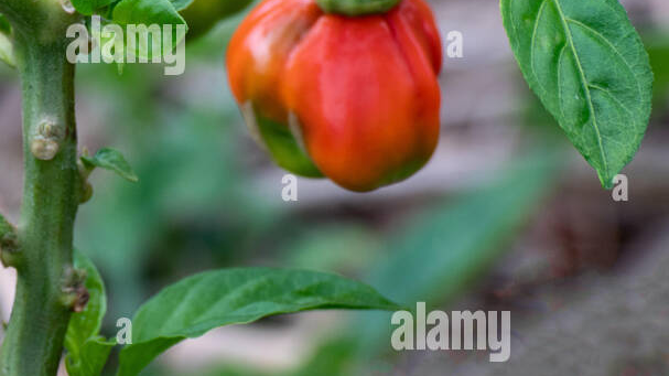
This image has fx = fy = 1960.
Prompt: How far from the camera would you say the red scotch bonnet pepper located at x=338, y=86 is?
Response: 354 mm.

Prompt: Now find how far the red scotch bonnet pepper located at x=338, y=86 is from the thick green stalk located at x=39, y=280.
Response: Somewhere around 70 mm.

